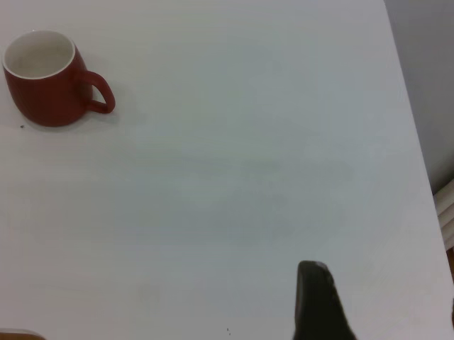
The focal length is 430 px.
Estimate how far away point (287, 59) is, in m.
0.635
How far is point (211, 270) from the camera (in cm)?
46.8
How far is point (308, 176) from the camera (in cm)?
53.7
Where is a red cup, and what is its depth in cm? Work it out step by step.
Position in the image: (47, 79)
Opposite edges: (43, 30), (70, 123)
Size in the image = √((70 - 43)² + (123 - 30)²) = 97 px
Actual size ≈ 11.1 cm
Distance = focal length · actual size / size in the image = 430 · 11.1 / 97 = 49.2 cm
